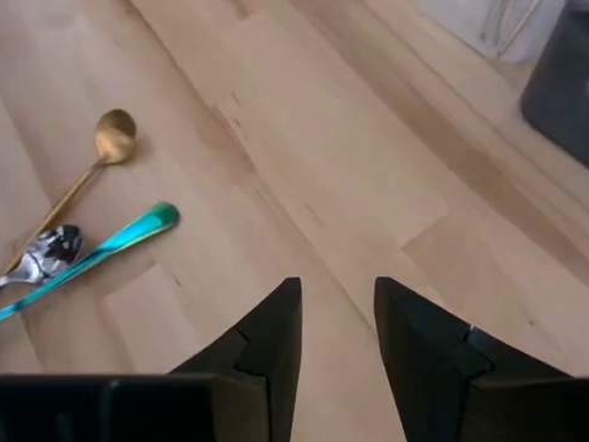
1. Can you tell how far point <7, 316> is from the camera? Use centimetres. Round it. Tell me briefly.
That's 25 centimetres.
2. In the actual world, point <7, 316> is how far from point <304, 328>? Use centimetres. Round it. Tell me briefly.
19 centimetres or so.
3. Out of point <135, 270> and point <394, 329>, which one is the farther away? Tell me briefly.
It's point <135, 270>.
4. Find which of point <350, 242> and point <398, 41> lies farther from the camera. Tell me briefly.
Point <398, 41> is further away.
5. Depth estimate for point <304, 328>, please. Use centimetres. Round it. Tell me briefly.
The camera is 24 centimetres from point <304, 328>.
